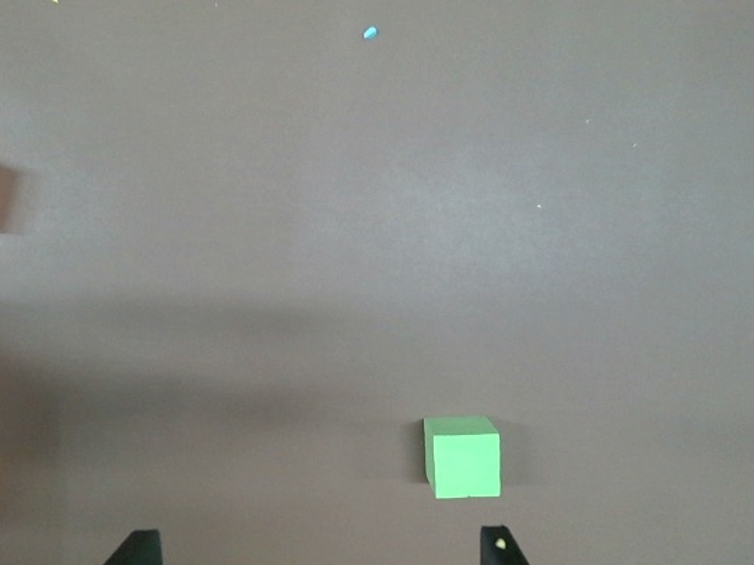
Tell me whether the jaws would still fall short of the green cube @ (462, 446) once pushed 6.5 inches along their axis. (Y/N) Y
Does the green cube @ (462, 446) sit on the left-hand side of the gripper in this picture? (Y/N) N
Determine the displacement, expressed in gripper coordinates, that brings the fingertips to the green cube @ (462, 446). 4.2 inches right / 2.9 inches down / 12.3 inches forward
